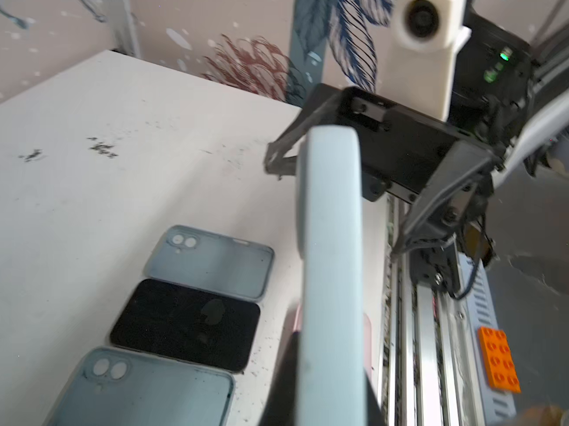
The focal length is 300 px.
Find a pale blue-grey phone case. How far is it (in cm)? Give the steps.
Pixel: (167, 400)
Edges: (63, 395), (231, 395)
Apparent size = 231 - 63 = 168 px
Real size: about 15.2 cm
Distance = focal length * real size / apparent size = 300 * 15.2 / 168 = 27.1 cm
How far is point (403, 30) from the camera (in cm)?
17.2
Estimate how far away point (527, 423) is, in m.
0.269
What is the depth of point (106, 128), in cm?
52.9
